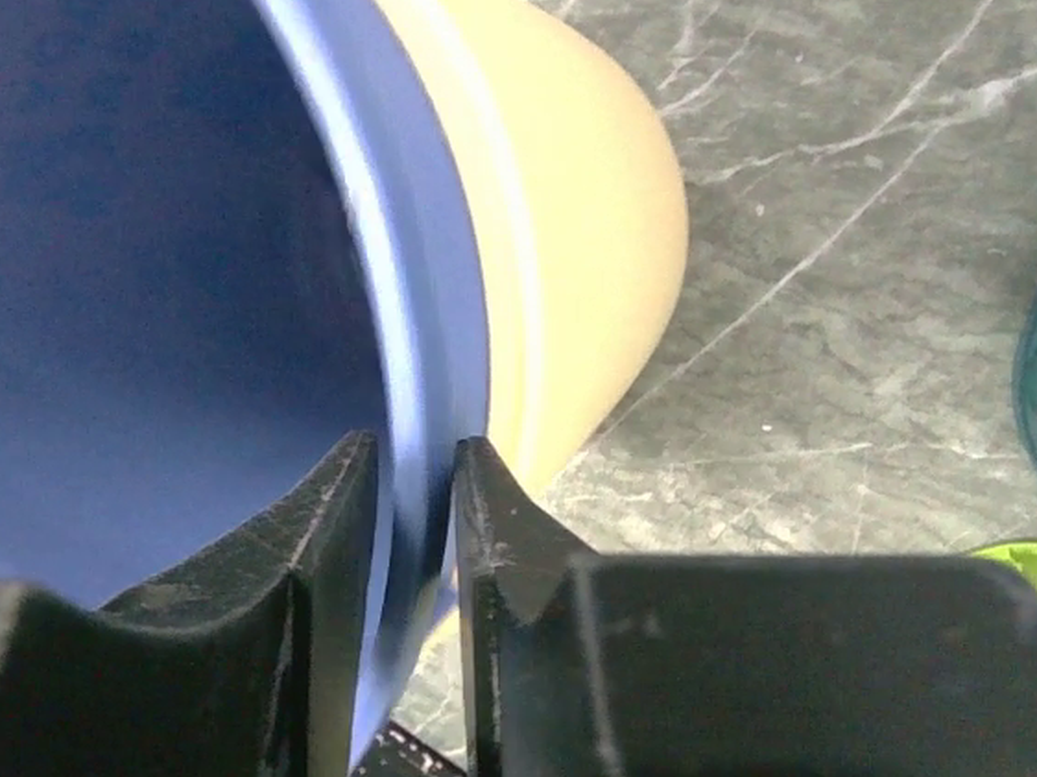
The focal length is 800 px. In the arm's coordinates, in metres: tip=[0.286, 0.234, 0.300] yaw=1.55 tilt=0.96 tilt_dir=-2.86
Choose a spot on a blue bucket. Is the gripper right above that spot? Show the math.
Blue bucket: pixel (72, 111)
Where the gripper would land: (656, 397)
Error right in the picture ≈ -0.157 m
Error up in the picture ≈ 0.101 m
Picture right, in the arm's axes = (cos(yaw), sin(yaw)) = (cos(1.55), sin(1.55)) = (0.021, 1.000)
Picture up, in the arm's axes = (-sin(yaw), cos(yaw)) = (-1.000, 0.021)
Move = error right × picture right + error up × picture up = -0.157 × (0.021, 1.000) + 0.101 × (-1.000, 0.021) = (-0.104, -0.155) m
New position = tip + move = (0.286, 0.234) + (-0.104, -0.155) = (0.182, 0.079) m
Length of the move = √((-0.104)² + (-0.155)²) = 0.187 m
Lined up (within 0.02 m)? 0.187 ≥ 0.02, so no
